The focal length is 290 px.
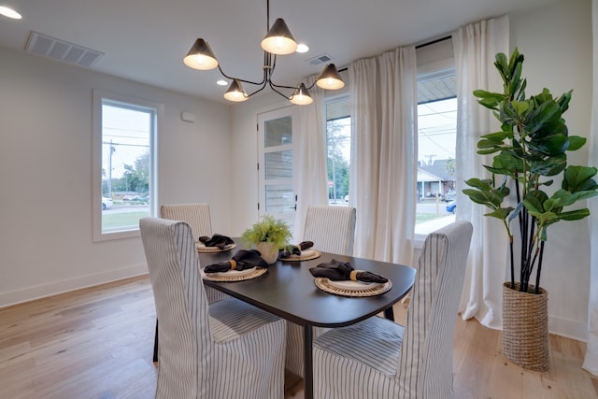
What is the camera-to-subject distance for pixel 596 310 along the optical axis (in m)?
1.89

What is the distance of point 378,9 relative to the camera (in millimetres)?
2340

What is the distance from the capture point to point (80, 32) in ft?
8.66

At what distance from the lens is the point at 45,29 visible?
2586 mm

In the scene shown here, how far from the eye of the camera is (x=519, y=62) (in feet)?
6.36

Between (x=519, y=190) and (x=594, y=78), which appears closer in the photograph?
(x=594, y=78)

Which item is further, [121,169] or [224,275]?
[121,169]

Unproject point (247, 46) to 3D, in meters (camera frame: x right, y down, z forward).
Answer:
(-0.53, -1.56, 2.92)

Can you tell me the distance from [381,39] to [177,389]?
3.17m

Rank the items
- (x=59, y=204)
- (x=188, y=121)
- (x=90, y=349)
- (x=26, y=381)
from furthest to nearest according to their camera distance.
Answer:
(x=188, y=121) > (x=59, y=204) > (x=90, y=349) > (x=26, y=381)

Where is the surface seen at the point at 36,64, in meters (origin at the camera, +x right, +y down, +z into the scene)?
(-2.84, -1.47, 3.12)

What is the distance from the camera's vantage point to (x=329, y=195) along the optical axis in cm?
366

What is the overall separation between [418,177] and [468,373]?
1.84 m

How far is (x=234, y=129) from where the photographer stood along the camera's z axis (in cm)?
494

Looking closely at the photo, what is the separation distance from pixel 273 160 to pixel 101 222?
2392mm

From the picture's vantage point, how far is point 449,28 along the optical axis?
2627mm

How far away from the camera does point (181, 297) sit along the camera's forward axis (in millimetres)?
1160

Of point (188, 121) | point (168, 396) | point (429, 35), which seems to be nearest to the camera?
point (168, 396)

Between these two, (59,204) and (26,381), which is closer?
(26,381)

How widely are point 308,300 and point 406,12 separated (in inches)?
96.5

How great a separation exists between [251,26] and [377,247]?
248 centimetres

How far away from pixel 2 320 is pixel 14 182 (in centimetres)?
135

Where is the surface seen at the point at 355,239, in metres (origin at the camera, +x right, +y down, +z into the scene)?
(0.64, 0.45, 3.25)
